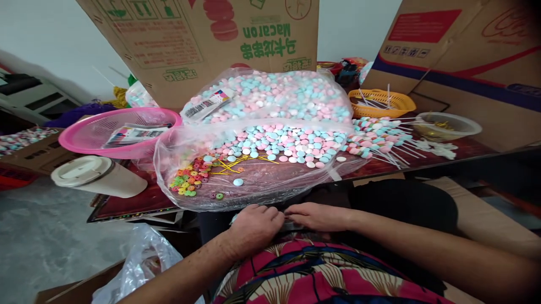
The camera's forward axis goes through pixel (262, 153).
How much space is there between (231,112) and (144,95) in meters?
0.397

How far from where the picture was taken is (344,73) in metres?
0.825

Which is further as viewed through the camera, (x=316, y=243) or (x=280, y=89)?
(x=280, y=89)

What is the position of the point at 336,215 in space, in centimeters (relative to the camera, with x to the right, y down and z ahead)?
(11.8, 13.2, 21.5)

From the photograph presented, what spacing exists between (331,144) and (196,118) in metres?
0.439

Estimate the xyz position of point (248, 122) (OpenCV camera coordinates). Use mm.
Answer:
(-45, -130, 423)

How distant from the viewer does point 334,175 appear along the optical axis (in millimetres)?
383

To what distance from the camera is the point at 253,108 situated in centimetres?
44.7

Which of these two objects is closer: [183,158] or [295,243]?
[295,243]

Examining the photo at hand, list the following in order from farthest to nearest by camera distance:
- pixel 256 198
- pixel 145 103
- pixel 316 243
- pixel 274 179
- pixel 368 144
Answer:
1. pixel 145 103
2. pixel 368 144
3. pixel 274 179
4. pixel 256 198
5. pixel 316 243

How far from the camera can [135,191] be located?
32.9 cm

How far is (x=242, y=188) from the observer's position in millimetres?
360

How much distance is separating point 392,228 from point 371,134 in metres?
0.405

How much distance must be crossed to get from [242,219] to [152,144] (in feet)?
1.116

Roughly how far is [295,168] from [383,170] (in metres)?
0.266

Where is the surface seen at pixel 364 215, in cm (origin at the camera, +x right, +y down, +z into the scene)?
(15.7, 12.7, 20.7)

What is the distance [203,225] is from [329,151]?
0.453 m

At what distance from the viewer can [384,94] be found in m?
0.627

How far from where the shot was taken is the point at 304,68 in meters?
0.600

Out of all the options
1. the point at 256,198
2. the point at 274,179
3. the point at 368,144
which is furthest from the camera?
the point at 368,144

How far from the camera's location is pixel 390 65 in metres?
0.605

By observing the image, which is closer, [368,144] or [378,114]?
[368,144]

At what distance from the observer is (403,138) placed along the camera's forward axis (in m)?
0.462
